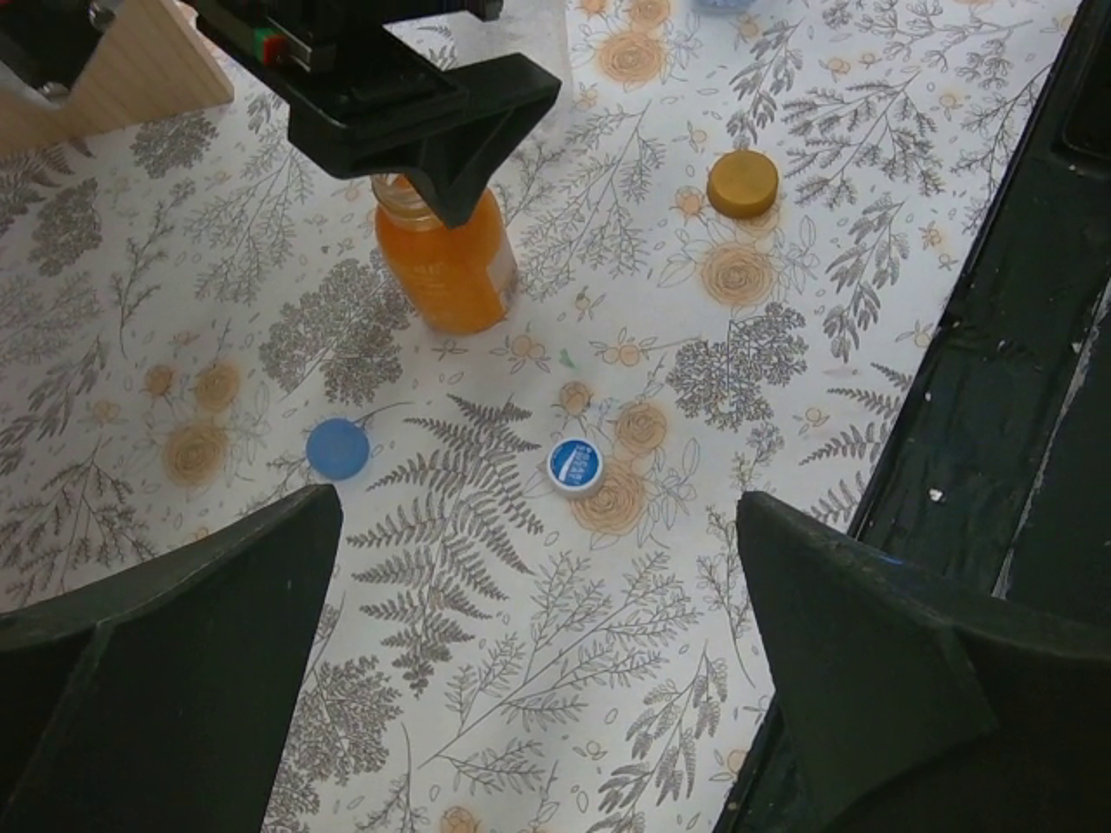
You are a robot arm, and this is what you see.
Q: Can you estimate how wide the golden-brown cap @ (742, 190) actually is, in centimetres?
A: 3.8
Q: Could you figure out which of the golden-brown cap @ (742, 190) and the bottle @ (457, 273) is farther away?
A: golden-brown cap
